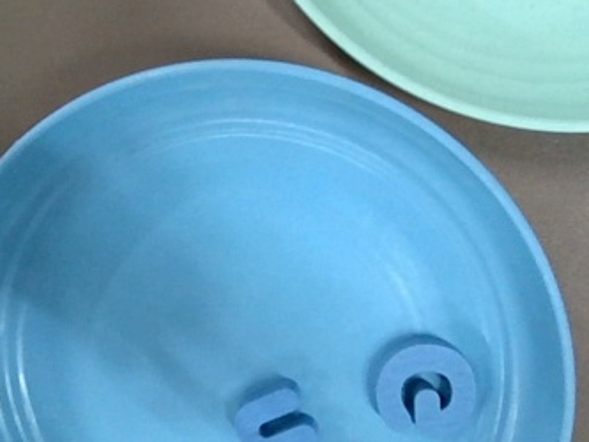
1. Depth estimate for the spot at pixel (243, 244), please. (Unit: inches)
8.8
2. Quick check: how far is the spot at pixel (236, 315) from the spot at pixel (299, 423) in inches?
1.6
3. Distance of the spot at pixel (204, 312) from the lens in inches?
9.0
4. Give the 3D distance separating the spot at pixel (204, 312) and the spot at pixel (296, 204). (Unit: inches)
1.9
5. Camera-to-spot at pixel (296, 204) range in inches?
8.6
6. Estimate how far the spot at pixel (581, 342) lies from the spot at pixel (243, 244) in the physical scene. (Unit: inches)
4.5
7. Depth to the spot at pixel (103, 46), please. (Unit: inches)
8.7
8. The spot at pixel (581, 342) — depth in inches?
8.7
